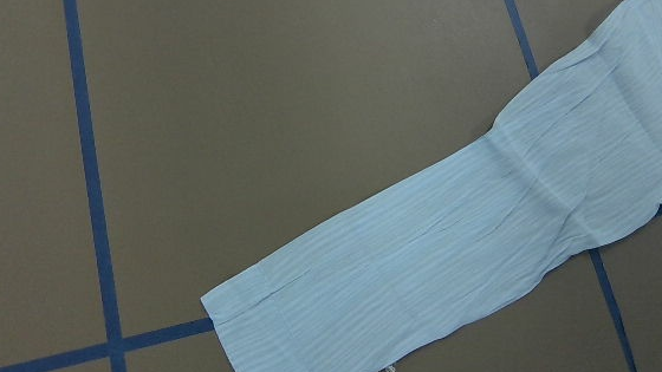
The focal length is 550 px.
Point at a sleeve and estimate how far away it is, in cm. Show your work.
Pixel: (571, 170)
Opposite edges: (418, 172), (509, 303)
Apparent size = sqrt((509 - 418)^2 + (303 - 172)^2) = 160 px
True size: about 13.3 cm
Distance = focal length * true size / apparent size = 550 * 13.3 / 160 = 45.7 cm
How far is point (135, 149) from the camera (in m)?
0.43
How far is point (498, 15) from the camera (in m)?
0.54
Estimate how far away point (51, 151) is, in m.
0.42
